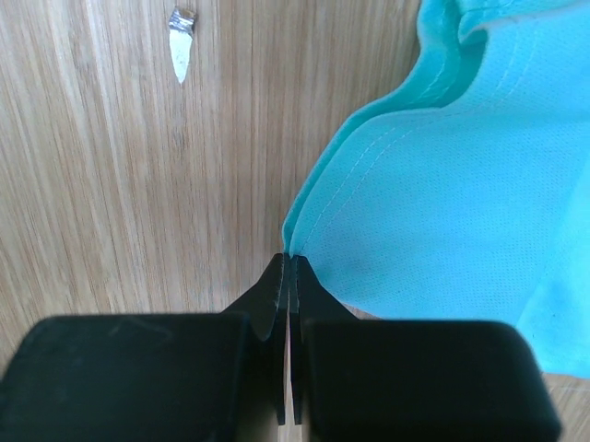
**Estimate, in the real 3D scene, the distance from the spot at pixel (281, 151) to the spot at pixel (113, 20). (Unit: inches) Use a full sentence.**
Measured in 3D, the distance from the spot at pixel (281, 151) to the spot at pixel (113, 20) is 2.6 in.

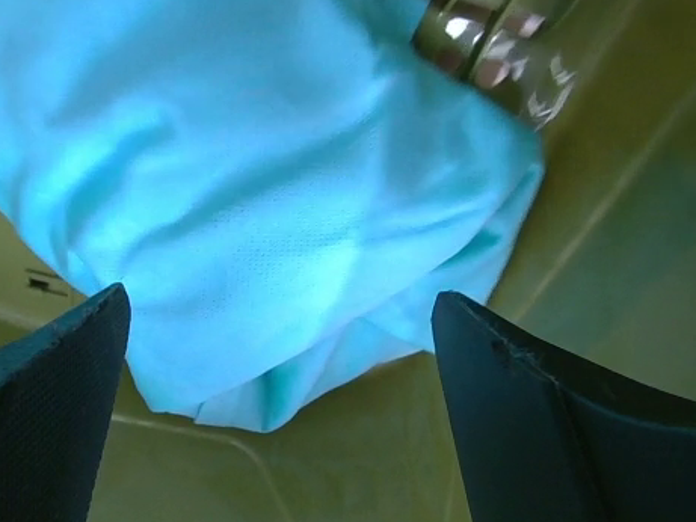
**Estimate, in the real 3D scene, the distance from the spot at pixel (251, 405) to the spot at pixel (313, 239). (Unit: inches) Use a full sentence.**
Measured in 3D, the distance from the spot at pixel (251, 405) to the spot at pixel (313, 239) is 4.2 in.

